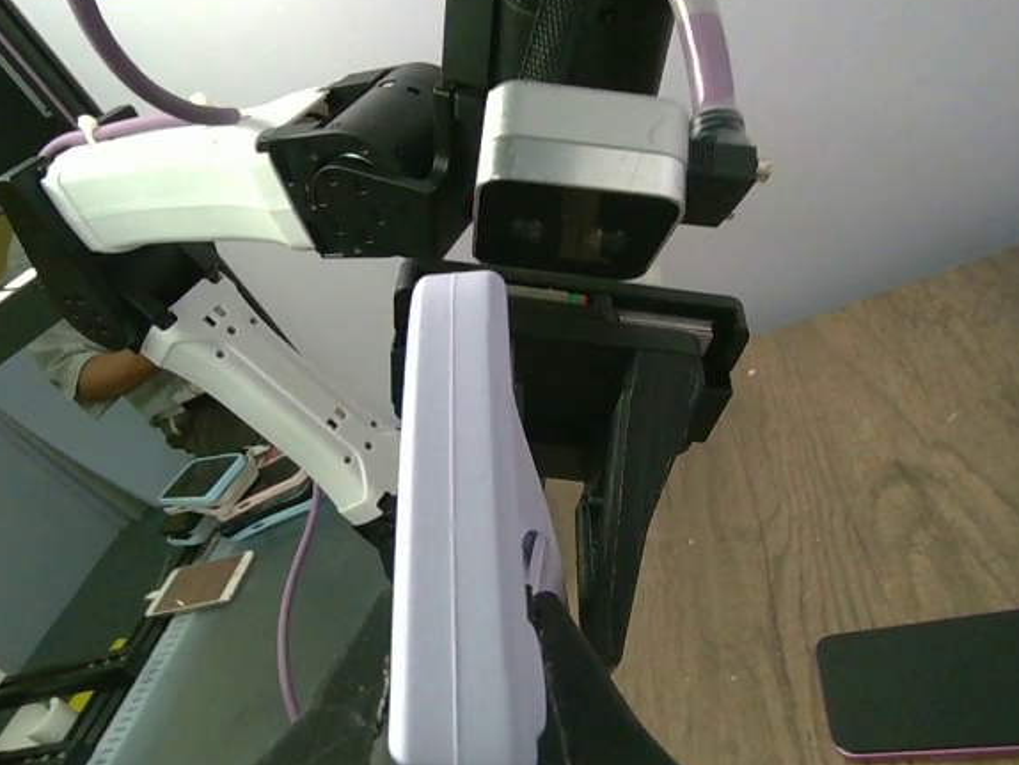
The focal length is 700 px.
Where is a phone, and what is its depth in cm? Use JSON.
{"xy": [950, 687], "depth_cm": 34.9}
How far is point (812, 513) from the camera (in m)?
0.479
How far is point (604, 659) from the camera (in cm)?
15.7
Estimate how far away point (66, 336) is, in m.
1.221
